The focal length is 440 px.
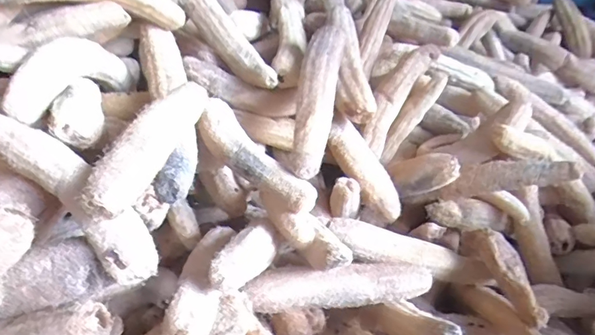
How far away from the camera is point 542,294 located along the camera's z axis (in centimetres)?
84.4

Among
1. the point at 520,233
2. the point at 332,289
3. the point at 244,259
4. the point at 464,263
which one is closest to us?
the point at 244,259

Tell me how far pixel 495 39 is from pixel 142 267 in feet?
5.866

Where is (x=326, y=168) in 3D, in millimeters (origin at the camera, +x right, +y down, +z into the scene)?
(73, 3, 1117)

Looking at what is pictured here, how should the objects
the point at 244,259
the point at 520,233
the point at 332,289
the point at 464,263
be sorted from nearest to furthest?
the point at 244,259
the point at 332,289
the point at 464,263
the point at 520,233

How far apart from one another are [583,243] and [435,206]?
344 millimetres

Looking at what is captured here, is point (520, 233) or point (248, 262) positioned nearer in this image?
point (248, 262)

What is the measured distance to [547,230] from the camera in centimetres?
105.6

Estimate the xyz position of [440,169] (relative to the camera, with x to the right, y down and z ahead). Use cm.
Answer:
(31.0, 0.4, 96.4)

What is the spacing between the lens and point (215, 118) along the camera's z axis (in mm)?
806

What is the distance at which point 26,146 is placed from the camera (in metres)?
0.579

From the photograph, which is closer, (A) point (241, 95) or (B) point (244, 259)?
(B) point (244, 259)

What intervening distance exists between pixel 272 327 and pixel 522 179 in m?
0.600

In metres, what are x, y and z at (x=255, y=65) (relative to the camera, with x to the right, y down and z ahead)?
(-0.088, -0.214, 0.926)

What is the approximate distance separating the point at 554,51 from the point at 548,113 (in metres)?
0.543

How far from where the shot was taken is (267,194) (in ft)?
2.548

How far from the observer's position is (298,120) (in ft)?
2.658

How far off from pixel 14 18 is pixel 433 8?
1679 millimetres

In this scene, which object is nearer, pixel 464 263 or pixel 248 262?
pixel 248 262

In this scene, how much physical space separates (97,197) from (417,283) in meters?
0.548

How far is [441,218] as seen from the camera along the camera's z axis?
103.0 cm

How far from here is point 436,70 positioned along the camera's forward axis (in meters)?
1.253

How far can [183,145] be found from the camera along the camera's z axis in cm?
70.5
